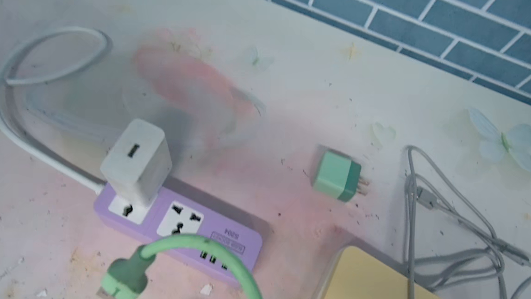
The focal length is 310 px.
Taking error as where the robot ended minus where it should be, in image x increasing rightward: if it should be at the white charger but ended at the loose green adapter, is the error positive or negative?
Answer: positive
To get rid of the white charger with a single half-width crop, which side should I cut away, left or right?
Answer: left
